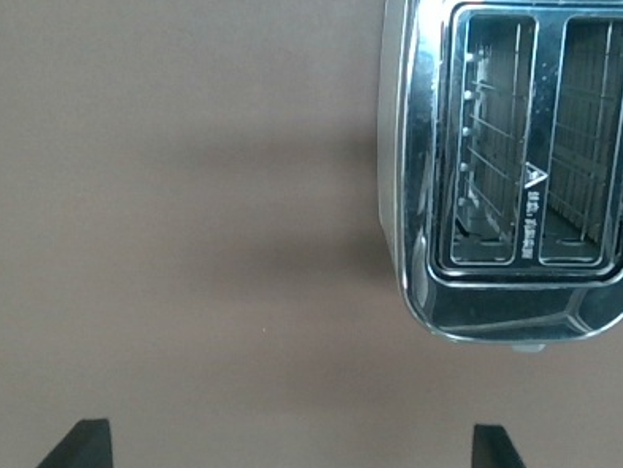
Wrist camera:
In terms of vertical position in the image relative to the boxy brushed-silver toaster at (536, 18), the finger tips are further down.
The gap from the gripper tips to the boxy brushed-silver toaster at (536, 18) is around 25.5 centimeters.
